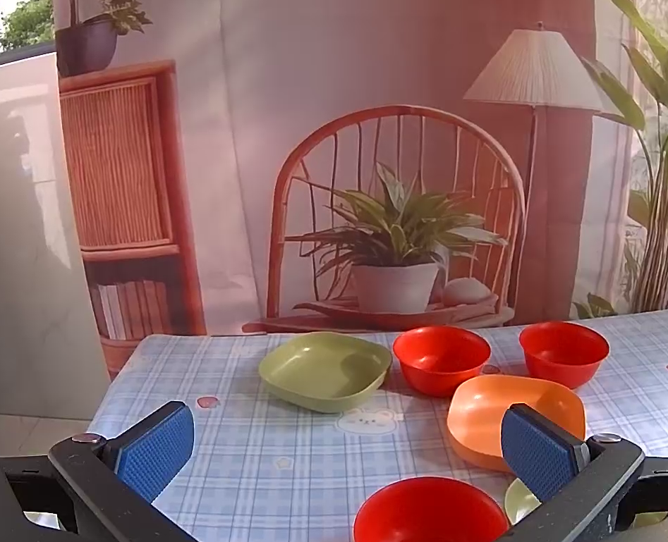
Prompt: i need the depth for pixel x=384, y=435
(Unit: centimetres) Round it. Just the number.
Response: 54

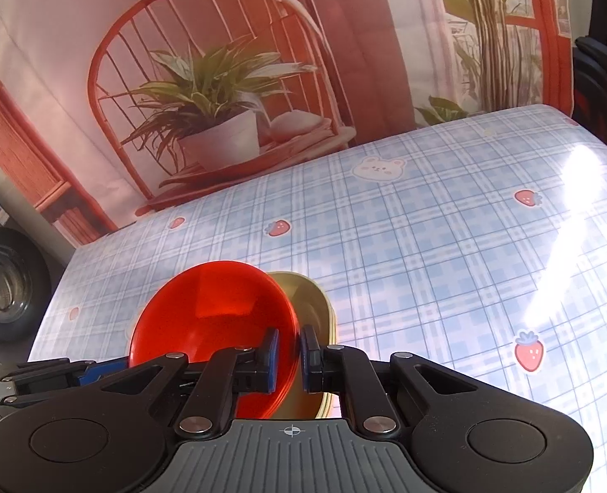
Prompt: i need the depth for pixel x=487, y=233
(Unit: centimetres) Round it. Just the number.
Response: 25

